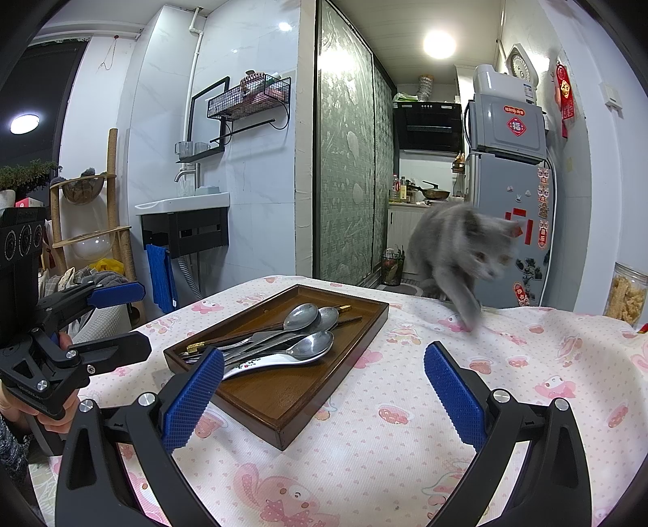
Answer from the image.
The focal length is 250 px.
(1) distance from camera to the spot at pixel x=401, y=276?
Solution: It's 220.6 centimetres away.
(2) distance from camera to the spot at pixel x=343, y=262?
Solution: It's 154.3 centimetres away.
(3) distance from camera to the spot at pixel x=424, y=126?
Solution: It's 211.0 centimetres away.
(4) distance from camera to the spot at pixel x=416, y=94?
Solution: It's 212.3 centimetres away.
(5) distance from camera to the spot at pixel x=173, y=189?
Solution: It's 116.7 centimetres away.
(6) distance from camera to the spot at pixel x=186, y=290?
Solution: It's 125.0 centimetres away.
